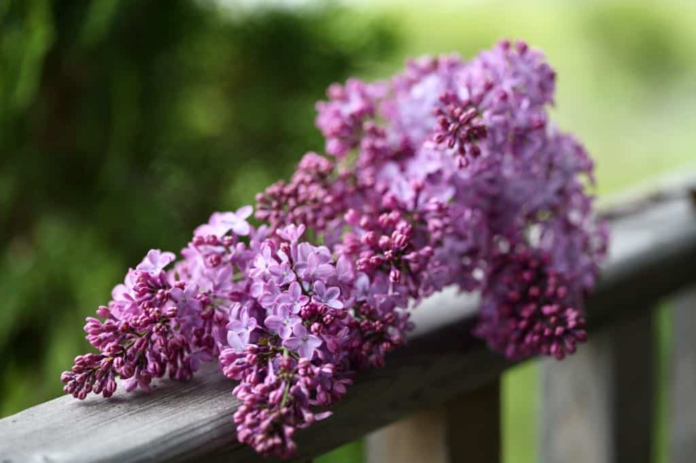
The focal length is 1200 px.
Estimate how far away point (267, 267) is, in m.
0.409
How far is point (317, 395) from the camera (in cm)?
39.6
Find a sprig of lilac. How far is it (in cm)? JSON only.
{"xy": [370, 249], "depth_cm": 43.0}
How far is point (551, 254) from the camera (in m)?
0.485
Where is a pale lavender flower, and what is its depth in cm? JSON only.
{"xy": [240, 330], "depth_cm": 40.5}
